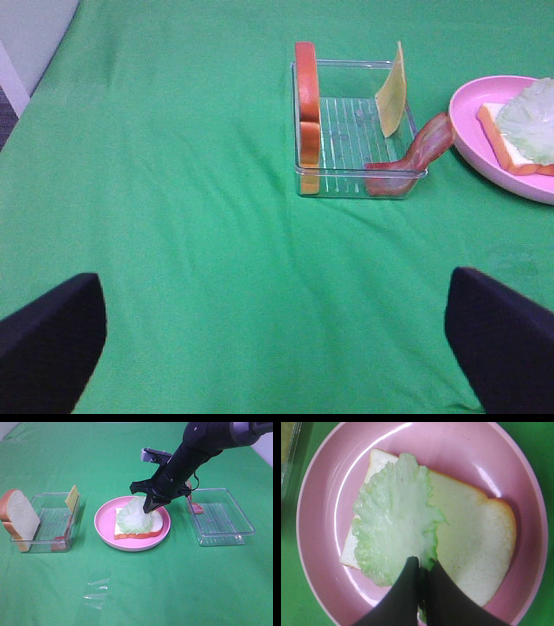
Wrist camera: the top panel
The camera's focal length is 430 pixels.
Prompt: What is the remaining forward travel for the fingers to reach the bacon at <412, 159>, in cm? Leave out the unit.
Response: 31.8

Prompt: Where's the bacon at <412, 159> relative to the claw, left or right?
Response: right

